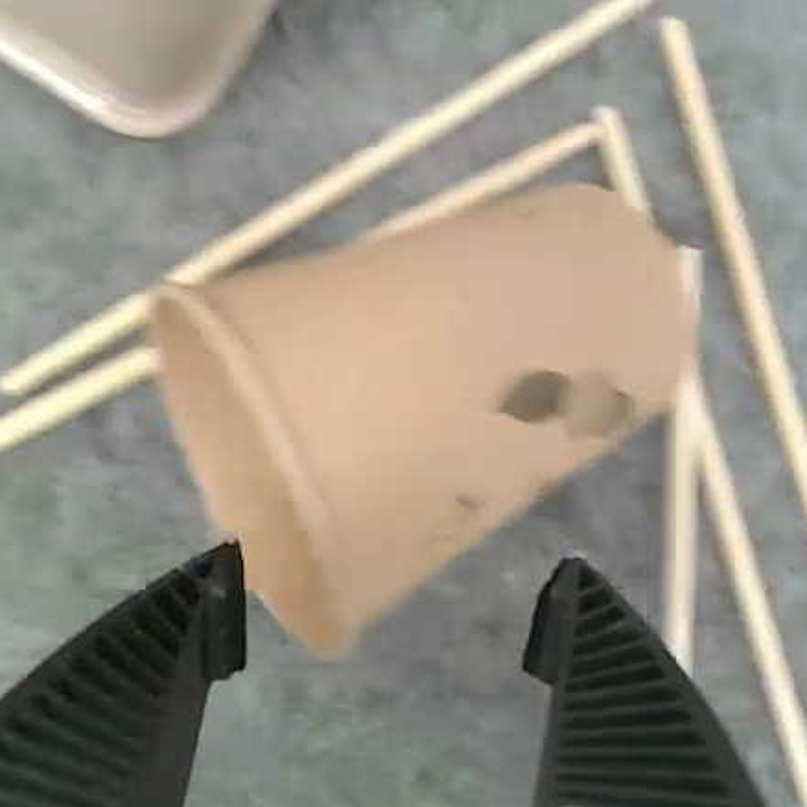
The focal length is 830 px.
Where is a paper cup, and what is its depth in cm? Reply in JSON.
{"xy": [422, 387], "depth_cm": 13.0}
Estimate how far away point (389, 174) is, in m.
0.197
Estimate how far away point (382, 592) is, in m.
0.135
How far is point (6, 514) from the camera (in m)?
0.181
